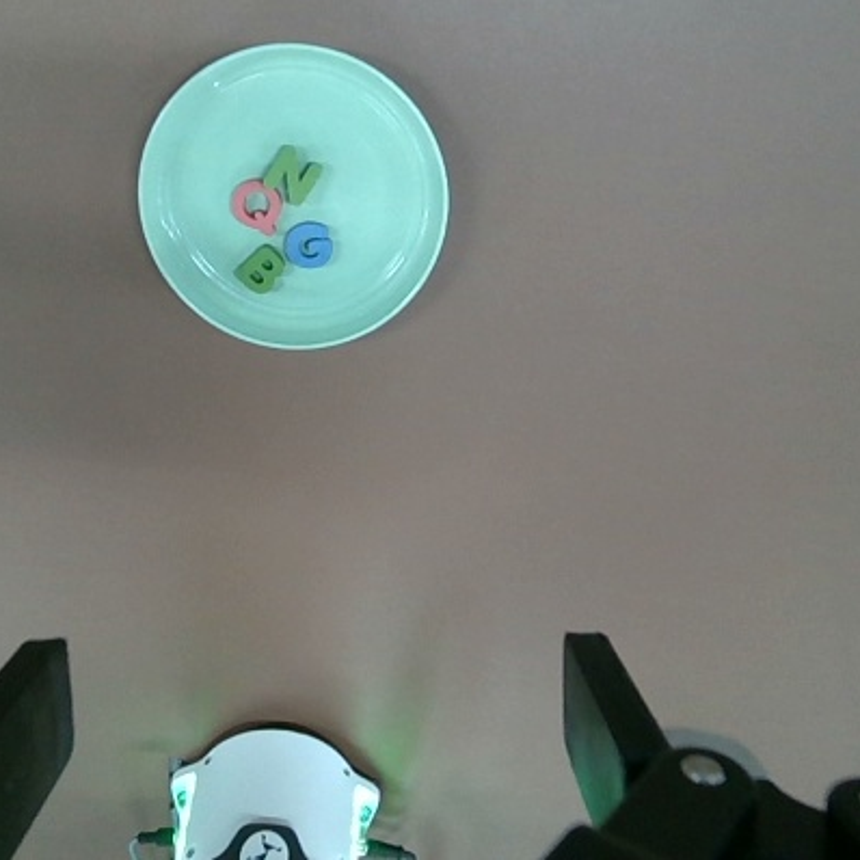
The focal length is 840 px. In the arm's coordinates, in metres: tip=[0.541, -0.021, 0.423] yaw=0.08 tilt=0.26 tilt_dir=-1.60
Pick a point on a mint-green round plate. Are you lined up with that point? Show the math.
Mint-green round plate: at (260, 102)
Spot straight below the gripper: (367, 200)
Gap right in the picture ≈ -0.066 m
Gap up in the picture ≈ 0.064 m
Picture right, in the arm's axes = (cos(yaw), sin(yaw)) = (cos(0.08), sin(0.08)) = (0.997, 0.080)
Picture up, in the arm's axes = (-sin(yaw), cos(yaw)) = (-0.080, 0.997)
Move = gap right × picture right + gap up × picture up = -0.066 × (0.997, 0.080) + 0.064 × (-0.080, 0.997) = (-0.071, 0.059) m
Target = tip + move = (0.541, -0.021) + (-0.071, 0.059) = (0.470, 0.038) m
Distance to move = √((-0.071)² + 0.059²) = 0.092 m
Lined up (within 0.02 m)? 0.092 ≥ 0.02, so no
